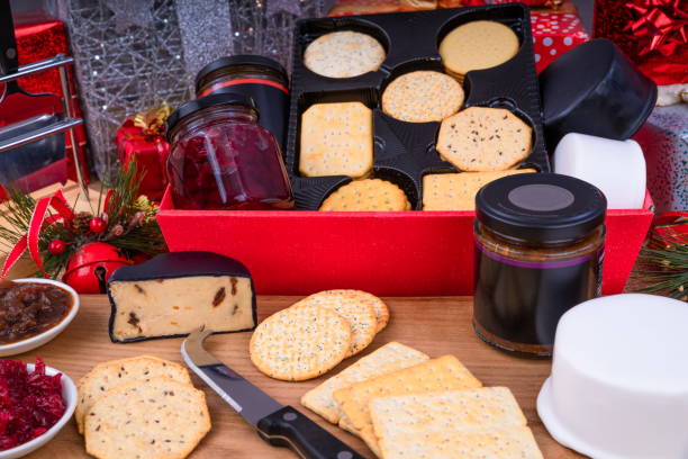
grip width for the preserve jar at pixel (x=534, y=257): 62 millimeters
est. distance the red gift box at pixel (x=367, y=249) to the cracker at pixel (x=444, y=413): 127 millimeters
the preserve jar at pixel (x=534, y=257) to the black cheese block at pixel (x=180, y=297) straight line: 189 millimeters
